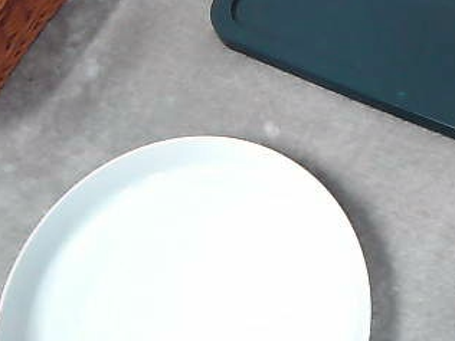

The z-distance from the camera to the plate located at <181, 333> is 0.31 m.
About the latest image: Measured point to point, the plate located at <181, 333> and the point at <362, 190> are 0.11 m apart.
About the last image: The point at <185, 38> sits 0.39 m from the camera.
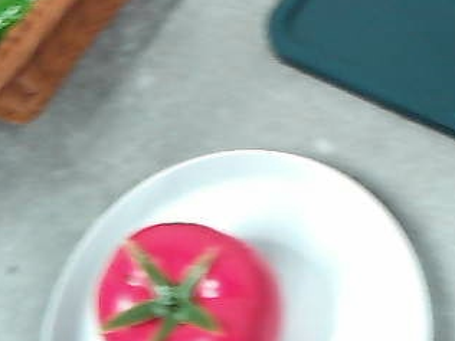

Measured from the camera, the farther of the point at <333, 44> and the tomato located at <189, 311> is the point at <333, 44>.
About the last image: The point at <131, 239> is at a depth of 0.28 m.
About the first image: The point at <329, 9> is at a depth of 0.36 m.
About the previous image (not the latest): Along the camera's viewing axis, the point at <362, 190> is 0.31 m out.
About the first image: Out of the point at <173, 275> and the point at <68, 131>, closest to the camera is the point at <173, 275>.
